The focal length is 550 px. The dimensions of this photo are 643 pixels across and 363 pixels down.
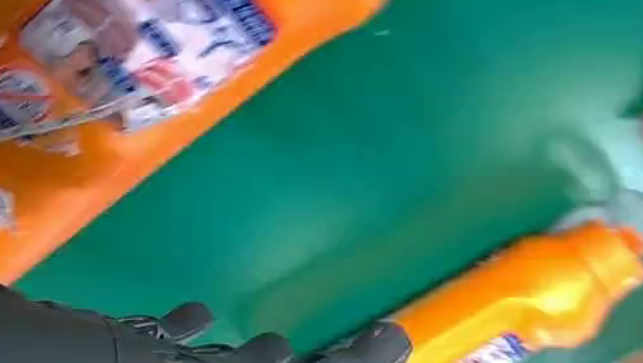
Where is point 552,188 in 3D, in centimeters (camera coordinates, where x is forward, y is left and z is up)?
(36.7, -15.0, -0.5)

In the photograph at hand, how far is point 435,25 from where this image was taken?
251mm

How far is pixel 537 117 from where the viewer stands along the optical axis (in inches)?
12.36

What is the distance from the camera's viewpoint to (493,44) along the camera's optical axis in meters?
0.27

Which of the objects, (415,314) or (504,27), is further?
(415,314)

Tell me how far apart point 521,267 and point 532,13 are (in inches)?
6.57

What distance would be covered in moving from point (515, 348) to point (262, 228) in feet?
0.63

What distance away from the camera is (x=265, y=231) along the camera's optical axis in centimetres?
31.4

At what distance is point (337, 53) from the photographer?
0.25 m

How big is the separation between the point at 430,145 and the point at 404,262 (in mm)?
108

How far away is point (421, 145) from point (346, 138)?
0.153ft

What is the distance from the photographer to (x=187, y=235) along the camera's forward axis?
0.30 meters

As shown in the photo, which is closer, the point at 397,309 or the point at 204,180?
the point at 204,180

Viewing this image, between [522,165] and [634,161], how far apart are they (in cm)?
8.9

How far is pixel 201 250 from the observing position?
12.21 inches

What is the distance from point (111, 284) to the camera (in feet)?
1.01

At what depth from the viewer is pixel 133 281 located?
31.2cm

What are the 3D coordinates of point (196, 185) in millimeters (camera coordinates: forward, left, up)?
(275, 64, -2)

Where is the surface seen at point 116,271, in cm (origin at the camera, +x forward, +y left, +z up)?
(30.2, 11.8, -5.2)

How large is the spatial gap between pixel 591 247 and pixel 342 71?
21.2cm

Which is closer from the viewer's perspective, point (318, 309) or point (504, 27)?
point (504, 27)
